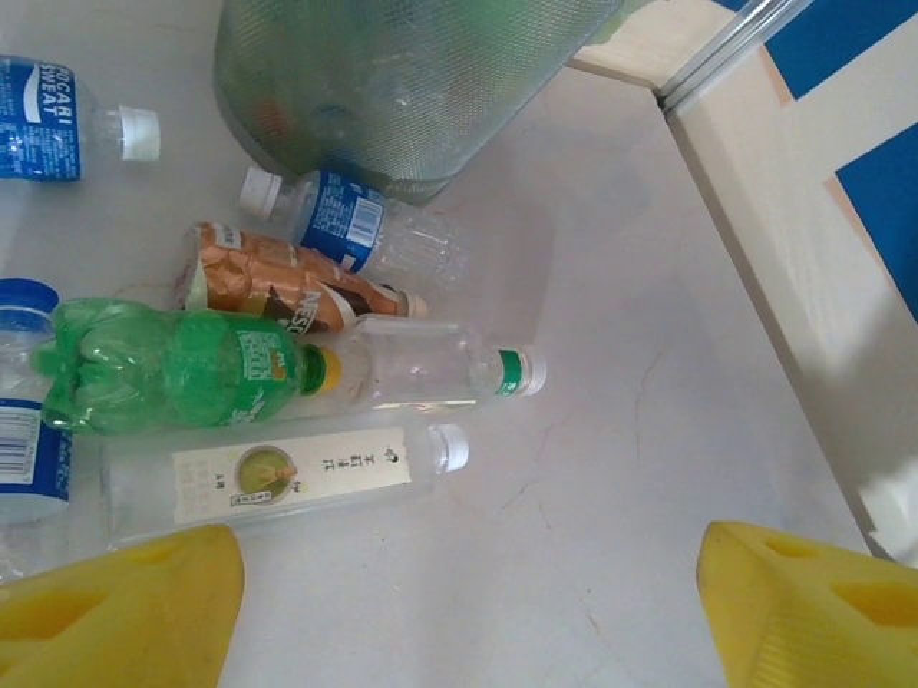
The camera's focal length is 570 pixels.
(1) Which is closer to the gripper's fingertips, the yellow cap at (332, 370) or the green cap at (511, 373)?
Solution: The yellow cap.
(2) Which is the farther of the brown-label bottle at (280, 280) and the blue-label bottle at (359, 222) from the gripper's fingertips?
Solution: The blue-label bottle.
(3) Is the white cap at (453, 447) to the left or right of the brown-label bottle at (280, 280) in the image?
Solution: Right.
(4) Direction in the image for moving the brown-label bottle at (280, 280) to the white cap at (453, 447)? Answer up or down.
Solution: Down.
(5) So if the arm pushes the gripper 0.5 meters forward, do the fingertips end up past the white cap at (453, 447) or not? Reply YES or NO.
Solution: YES.
